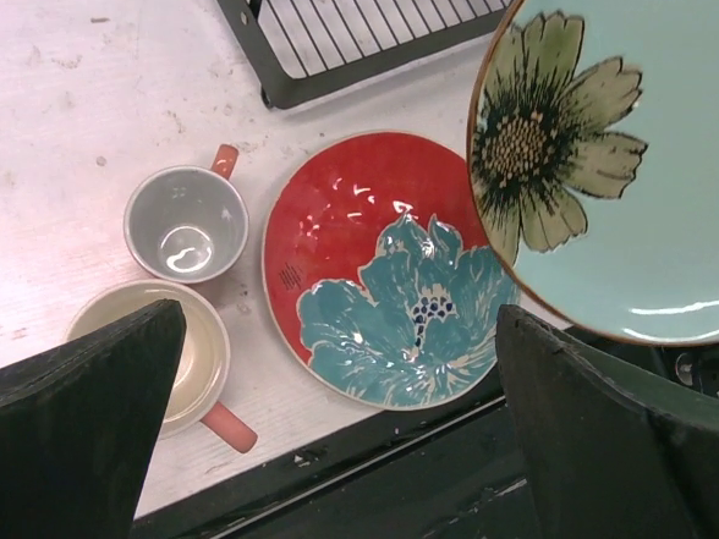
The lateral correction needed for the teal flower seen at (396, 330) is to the right.
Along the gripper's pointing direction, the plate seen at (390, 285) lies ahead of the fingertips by 16.2 cm.
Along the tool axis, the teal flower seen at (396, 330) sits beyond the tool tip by 13.2 cm.
